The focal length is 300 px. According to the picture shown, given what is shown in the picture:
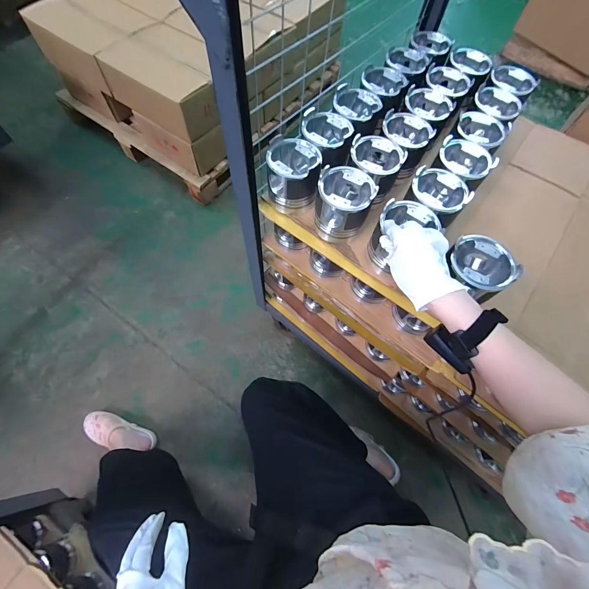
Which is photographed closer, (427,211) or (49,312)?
(427,211)

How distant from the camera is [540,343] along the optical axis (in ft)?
1.695

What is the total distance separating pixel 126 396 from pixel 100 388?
0.102 m

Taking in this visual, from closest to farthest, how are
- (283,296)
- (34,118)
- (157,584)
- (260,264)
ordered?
(157,584)
(260,264)
(283,296)
(34,118)

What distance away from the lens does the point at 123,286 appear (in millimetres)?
1265

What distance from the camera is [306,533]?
1.369 feet

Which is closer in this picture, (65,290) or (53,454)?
(53,454)

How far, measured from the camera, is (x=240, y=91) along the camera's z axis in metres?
0.393

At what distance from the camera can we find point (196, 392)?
1074 millimetres

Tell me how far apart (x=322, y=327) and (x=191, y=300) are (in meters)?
0.628

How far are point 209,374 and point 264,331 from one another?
252 mm

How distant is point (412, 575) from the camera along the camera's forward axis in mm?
212

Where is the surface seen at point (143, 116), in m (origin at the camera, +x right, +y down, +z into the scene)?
(-0.624, -0.735, 1.239)

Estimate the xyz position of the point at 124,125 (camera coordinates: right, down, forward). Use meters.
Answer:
(-0.819, -0.817, 1.444)

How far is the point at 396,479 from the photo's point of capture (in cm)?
88.6

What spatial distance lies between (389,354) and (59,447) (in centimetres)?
107.7

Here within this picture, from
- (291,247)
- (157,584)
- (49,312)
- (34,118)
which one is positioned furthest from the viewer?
(34,118)

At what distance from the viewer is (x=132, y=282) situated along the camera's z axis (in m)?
1.274

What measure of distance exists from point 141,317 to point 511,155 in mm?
1320

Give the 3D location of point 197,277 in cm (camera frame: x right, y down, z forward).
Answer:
(-41.7, -7.2, 129.1)

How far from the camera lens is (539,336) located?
20.47 inches

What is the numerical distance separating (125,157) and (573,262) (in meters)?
1.779

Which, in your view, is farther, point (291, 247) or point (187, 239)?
point (187, 239)
